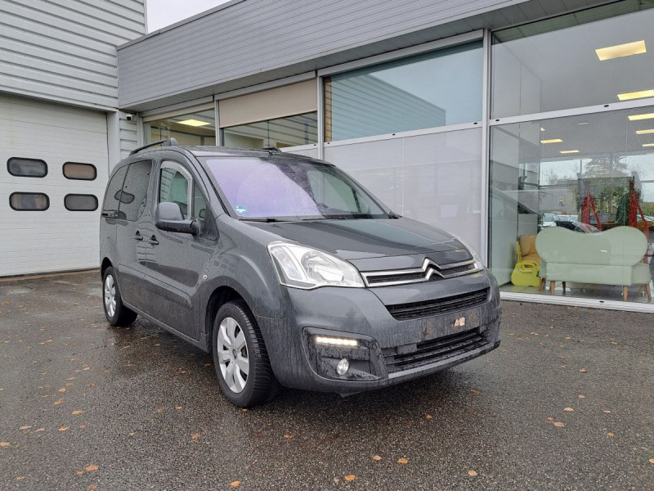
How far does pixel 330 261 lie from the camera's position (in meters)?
2.76

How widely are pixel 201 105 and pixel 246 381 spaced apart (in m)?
9.24

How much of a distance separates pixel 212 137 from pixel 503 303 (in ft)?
24.1

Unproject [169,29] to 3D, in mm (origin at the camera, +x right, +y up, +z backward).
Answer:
(-3481, 4766, -10422)

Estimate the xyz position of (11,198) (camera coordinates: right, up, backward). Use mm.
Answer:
(-6775, 1008, -10102)

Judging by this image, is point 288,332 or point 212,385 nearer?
point 288,332

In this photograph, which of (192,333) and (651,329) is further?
(651,329)

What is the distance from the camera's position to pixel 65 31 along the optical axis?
10578mm

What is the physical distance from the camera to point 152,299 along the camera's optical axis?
412 centimetres

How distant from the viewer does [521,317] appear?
230 inches

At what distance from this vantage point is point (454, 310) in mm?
2893

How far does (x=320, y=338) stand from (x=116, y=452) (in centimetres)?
130

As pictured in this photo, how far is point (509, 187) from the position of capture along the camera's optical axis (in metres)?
6.95

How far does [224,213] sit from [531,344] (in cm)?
327

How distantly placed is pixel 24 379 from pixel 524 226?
637 cm

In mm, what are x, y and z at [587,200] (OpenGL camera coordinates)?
(3506, 611, -6344)

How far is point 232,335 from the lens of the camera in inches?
123

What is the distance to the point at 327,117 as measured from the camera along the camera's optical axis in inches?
347

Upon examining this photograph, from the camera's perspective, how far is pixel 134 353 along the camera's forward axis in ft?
14.6

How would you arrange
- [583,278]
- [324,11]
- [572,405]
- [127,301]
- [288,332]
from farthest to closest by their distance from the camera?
[324,11]
[583,278]
[127,301]
[572,405]
[288,332]

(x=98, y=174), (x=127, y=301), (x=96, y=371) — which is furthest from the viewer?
(x=98, y=174)

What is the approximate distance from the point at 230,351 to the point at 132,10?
38.9 ft

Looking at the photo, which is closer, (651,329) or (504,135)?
(651,329)
